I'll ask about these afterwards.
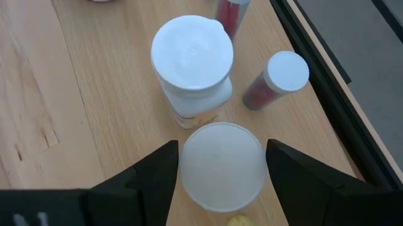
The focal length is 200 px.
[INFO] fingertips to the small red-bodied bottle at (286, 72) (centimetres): 6.3
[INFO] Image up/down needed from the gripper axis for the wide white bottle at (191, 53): up
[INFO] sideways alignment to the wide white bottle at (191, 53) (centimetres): left 1.7
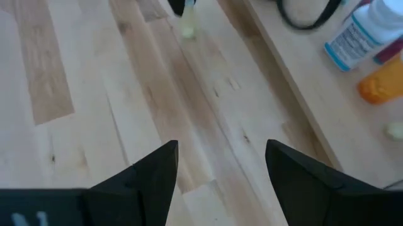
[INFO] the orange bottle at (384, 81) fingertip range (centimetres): 23.7
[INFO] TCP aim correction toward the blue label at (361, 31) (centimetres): right 16.4, then up 6.4
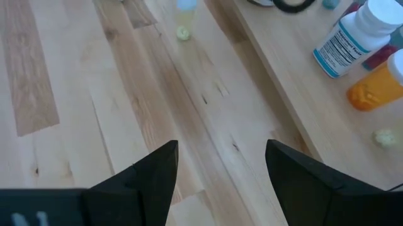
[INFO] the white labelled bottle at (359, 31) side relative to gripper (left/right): right
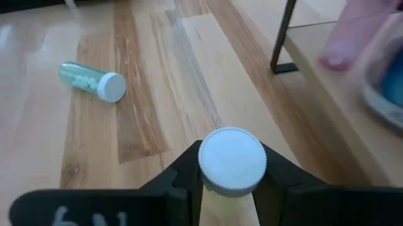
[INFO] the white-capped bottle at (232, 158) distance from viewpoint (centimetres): 7.6
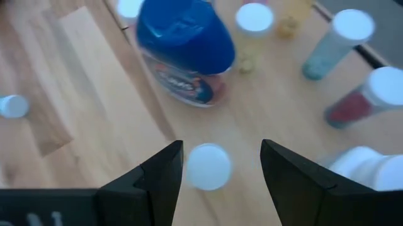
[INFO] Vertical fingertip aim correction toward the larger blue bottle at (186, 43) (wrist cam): up
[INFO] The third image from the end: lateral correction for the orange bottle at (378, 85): right
